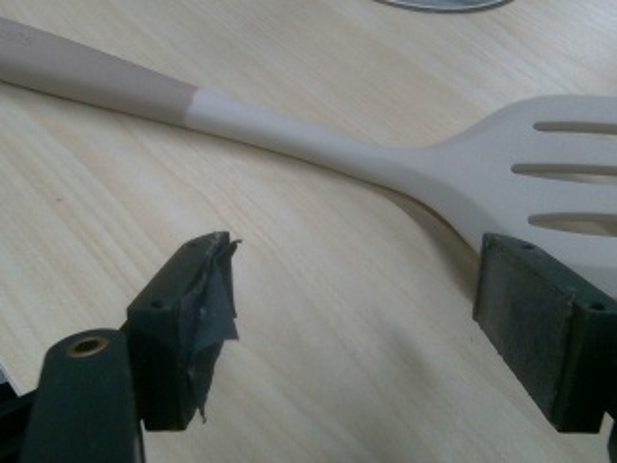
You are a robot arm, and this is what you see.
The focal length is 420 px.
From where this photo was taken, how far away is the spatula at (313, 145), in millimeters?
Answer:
156 millimeters
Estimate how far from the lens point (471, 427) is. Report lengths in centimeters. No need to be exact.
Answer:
12 centimeters
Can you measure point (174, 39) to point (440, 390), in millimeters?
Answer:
175 millimeters
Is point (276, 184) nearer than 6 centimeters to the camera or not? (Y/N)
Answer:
N
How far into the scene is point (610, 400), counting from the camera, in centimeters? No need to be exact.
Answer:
7 centimeters
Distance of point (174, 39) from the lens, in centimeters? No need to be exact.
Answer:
18 centimeters
